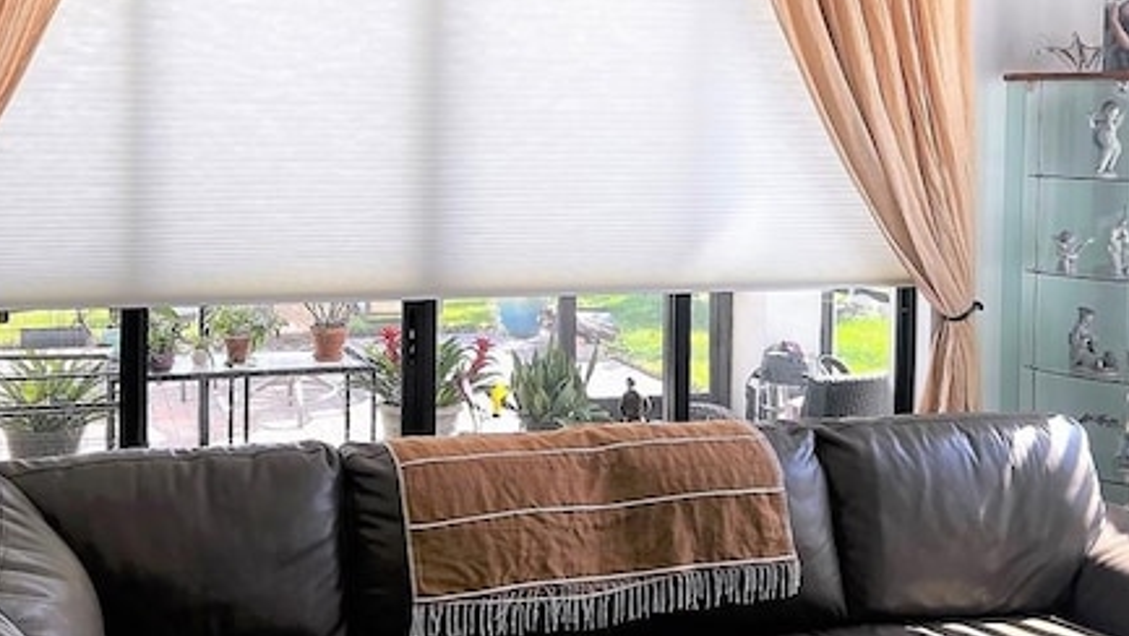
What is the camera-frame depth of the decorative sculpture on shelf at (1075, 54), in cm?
418.8
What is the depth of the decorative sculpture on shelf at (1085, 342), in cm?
407.0
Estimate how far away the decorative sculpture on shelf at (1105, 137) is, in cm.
396.1
